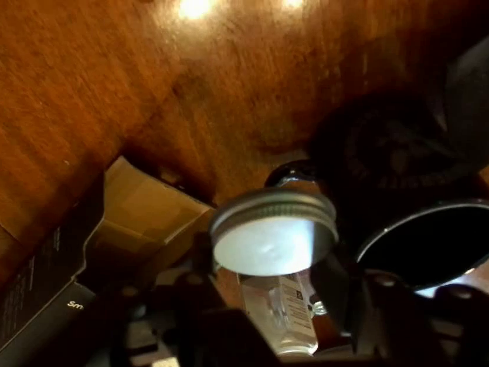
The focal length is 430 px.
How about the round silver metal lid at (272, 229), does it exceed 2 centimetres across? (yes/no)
Yes
